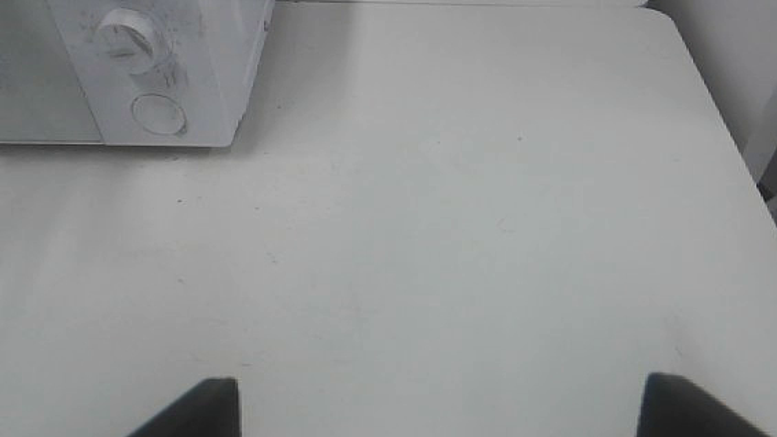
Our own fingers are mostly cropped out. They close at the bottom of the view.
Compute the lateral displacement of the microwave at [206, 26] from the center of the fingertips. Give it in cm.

left 14.2

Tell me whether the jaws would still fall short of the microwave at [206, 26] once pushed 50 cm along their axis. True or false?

False

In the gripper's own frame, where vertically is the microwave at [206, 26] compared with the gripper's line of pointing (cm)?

up 4.6

